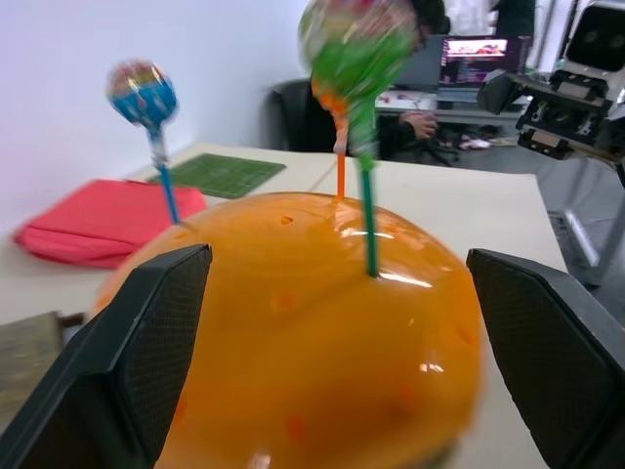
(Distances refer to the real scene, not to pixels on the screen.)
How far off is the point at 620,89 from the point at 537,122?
5.4 centimetres

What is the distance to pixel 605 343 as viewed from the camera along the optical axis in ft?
0.198

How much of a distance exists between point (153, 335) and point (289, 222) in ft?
0.309

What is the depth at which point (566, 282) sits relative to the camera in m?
0.074

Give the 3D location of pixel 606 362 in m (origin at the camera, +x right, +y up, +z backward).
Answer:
(0.045, -0.020, -0.058)

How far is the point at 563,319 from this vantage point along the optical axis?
2.62 inches

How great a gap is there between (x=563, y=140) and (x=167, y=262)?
312 millimetres

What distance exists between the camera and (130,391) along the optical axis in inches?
2.36

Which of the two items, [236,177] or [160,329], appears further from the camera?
[236,177]

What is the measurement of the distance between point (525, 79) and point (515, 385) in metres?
0.285

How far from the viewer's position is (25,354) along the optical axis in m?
0.307

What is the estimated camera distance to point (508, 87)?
291 mm

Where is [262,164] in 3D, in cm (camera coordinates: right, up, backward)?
(-10.8, 15.4, -83.1)

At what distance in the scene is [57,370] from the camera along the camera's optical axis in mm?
56

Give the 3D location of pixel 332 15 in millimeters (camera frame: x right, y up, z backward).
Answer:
(7, 79, -136)

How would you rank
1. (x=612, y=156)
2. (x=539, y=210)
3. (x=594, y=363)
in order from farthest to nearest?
(x=539, y=210) > (x=612, y=156) > (x=594, y=363)

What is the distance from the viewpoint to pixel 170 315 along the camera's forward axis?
0.246 feet

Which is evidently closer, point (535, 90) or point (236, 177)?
point (535, 90)

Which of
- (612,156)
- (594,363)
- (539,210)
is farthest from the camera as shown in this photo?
(539,210)

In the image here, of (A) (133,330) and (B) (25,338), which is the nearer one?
(A) (133,330)

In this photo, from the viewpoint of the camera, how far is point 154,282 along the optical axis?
71 millimetres

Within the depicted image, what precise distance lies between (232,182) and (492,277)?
69.8 cm

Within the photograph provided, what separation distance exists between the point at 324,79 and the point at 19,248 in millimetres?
601
